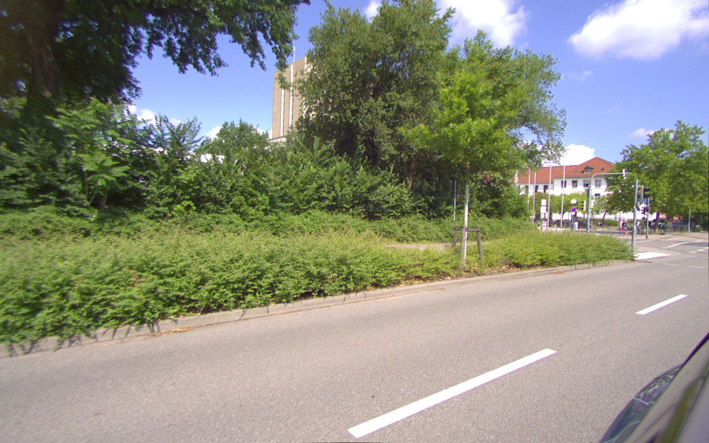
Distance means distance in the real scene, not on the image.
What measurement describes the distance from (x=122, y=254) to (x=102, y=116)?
6.78 metres

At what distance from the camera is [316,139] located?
53.4ft

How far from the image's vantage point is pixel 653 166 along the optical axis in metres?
41.2

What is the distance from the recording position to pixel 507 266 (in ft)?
33.2

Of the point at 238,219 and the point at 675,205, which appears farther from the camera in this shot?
the point at 675,205

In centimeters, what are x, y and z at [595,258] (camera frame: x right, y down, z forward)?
(823, 132, 1227)

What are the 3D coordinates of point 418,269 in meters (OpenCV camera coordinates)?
(1.52, 1.10, 8.04)

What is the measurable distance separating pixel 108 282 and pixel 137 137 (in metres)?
8.30

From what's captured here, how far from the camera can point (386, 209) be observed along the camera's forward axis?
16.8 m

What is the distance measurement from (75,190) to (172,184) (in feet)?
7.80

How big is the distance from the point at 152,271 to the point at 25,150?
25.5ft

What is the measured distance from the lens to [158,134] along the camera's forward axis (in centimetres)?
1052

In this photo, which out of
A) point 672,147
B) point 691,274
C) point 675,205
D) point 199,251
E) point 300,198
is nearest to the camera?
point 199,251

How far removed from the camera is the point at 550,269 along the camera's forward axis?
10.5 m

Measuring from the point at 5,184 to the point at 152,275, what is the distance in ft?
27.2

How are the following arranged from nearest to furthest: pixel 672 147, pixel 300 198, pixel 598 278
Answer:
pixel 598 278
pixel 300 198
pixel 672 147

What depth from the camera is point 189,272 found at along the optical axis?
5078 mm

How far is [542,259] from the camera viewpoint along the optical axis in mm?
10899

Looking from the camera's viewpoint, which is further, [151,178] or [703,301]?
[151,178]

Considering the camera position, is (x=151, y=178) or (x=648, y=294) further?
(x=151, y=178)

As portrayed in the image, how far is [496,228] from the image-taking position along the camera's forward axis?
20245 millimetres

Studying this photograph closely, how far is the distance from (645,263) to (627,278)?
523cm

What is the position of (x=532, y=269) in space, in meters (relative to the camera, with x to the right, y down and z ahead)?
(5.00, 1.38, 10.03)
